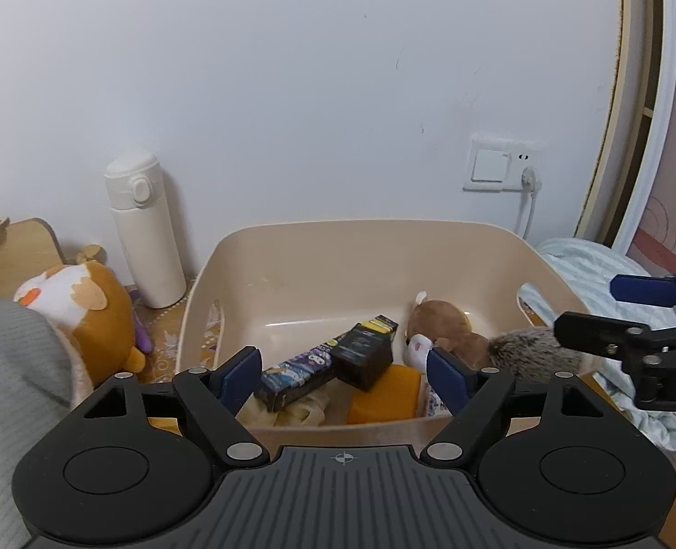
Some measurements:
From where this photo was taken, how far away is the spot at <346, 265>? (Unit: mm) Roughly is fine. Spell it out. three hundred forty-one millimetres
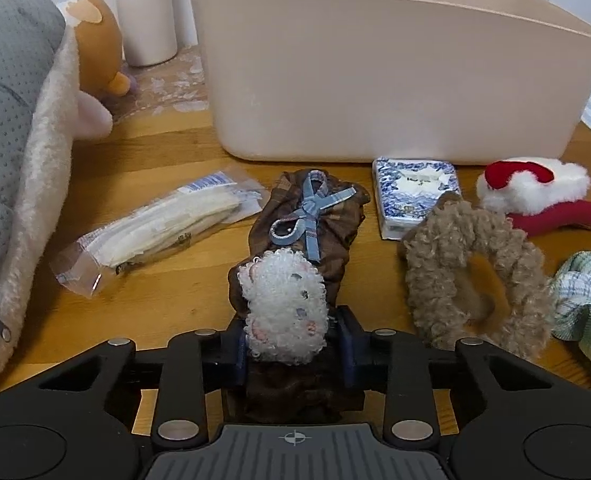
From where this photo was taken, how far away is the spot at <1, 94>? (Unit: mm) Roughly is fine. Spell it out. one hundred forty-five millimetres
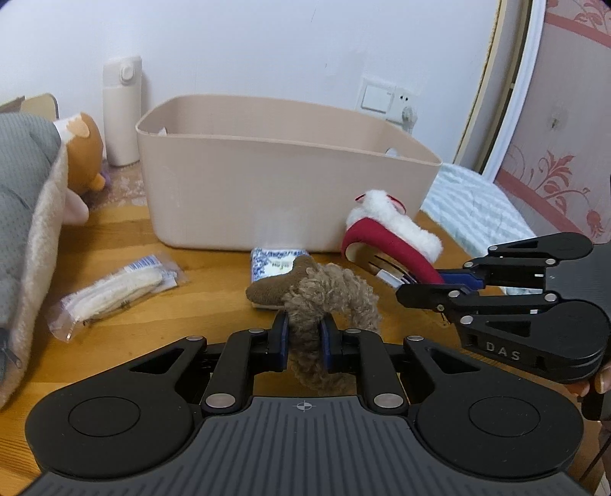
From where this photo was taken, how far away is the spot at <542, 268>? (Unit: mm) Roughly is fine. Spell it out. one hundred forty millimetres
